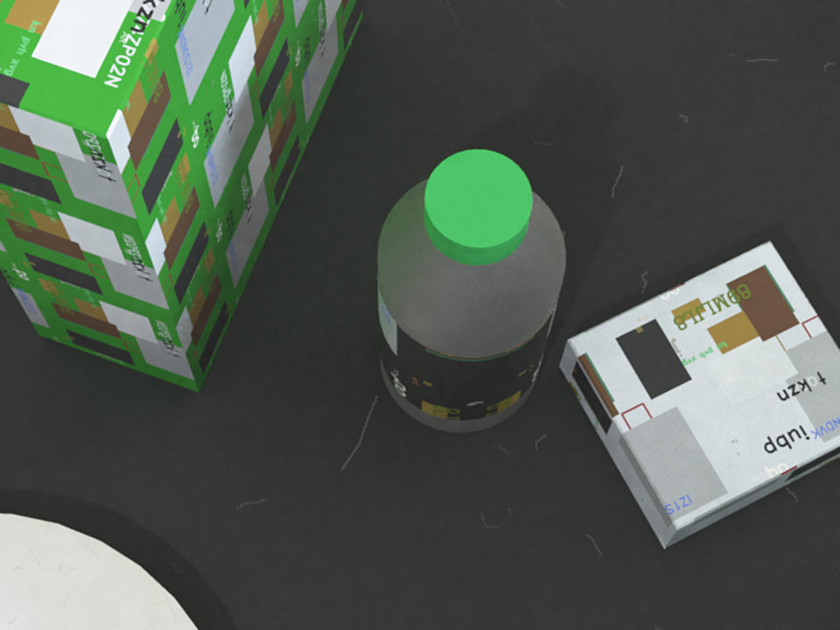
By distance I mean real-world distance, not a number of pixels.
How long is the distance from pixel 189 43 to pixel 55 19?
0.128 feet

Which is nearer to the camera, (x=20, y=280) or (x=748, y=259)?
(x=20, y=280)

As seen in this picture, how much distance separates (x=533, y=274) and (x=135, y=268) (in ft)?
0.378

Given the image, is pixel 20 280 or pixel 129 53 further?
pixel 20 280

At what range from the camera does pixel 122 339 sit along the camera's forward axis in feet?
1.801

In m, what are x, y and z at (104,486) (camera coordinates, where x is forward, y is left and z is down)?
(0.565, 0.108, 0.059)

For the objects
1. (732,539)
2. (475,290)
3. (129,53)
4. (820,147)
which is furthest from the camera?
(820,147)

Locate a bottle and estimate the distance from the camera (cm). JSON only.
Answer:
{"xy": [467, 292], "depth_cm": 47.4}

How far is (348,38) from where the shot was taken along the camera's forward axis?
619mm

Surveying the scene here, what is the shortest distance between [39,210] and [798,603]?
283 mm

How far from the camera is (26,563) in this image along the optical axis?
1.766ft

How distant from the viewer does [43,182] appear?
43.5cm

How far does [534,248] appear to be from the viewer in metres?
0.477

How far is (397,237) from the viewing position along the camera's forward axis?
48.6cm

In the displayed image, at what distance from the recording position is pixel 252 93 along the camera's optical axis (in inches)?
19.99

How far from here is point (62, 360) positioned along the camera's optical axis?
1.904 feet

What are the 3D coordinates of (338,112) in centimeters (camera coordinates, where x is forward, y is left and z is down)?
(61.6, 3.1, -7.6)

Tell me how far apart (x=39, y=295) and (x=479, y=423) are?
0.154 m
